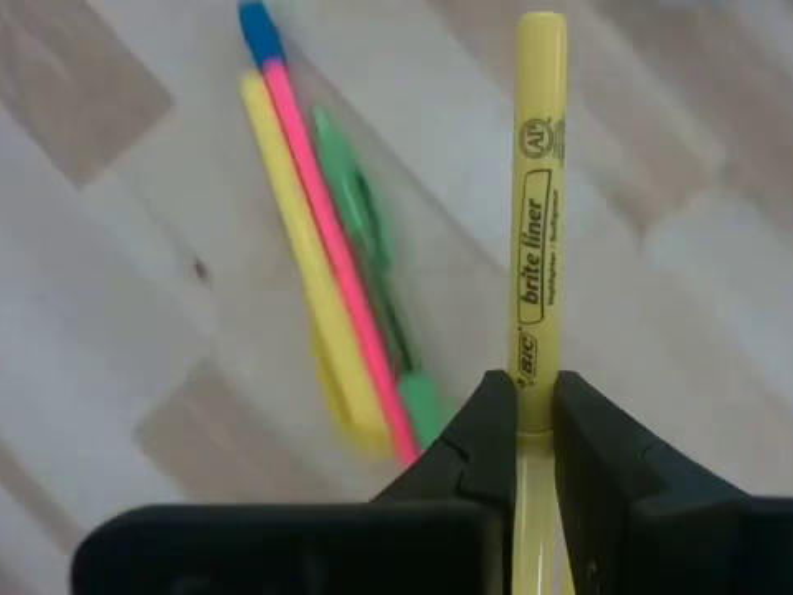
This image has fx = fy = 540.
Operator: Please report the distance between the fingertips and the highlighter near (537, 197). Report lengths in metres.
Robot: 0.039
